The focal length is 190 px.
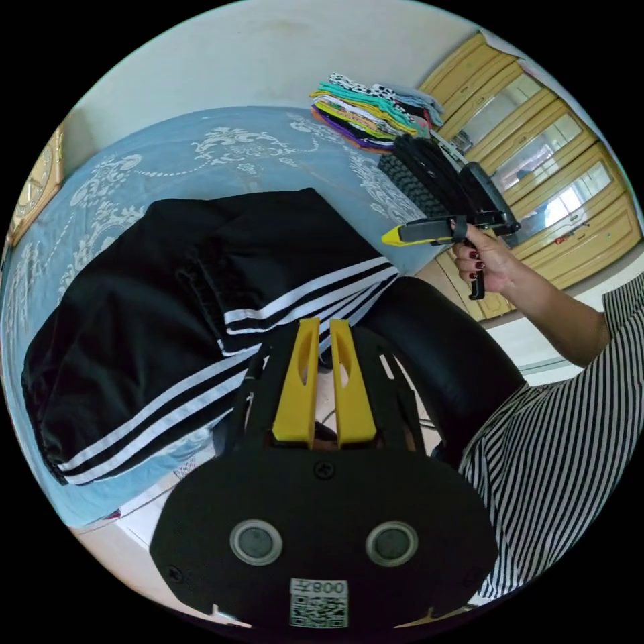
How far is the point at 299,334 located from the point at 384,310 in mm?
242

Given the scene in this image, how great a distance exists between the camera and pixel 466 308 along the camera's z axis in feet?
4.765

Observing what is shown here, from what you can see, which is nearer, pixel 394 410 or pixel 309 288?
pixel 394 410

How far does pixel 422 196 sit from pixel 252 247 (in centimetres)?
57.7

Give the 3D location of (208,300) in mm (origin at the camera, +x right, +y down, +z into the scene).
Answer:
(-142, -34, 201)

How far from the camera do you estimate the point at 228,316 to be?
0.630 feet

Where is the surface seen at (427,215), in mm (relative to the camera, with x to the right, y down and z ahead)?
(339, -377, 509)

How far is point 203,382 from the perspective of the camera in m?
0.180

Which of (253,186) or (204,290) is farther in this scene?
(253,186)

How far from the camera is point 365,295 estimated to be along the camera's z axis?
0.956 ft

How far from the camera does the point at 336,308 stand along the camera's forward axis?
0.259 metres

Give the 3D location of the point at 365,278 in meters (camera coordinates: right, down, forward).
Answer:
(0.061, -0.077, 0.282)

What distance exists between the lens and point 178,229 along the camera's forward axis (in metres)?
0.207

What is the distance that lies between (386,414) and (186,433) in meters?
0.217

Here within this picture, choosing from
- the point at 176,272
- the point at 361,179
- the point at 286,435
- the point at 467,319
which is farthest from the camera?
the point at 361,179

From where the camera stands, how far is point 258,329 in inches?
8.10

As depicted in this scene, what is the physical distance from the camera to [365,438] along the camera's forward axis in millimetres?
61

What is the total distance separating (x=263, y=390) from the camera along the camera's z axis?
7.6 cm

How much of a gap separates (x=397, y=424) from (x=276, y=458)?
4.5 cm

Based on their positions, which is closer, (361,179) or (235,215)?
(235,215)

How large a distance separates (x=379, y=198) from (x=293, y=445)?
1.892ft

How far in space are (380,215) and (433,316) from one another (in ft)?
0.965

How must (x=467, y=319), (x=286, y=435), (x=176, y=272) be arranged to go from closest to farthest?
(x=286, y=435)
(x=176, y=272)
(x=467, y=319)
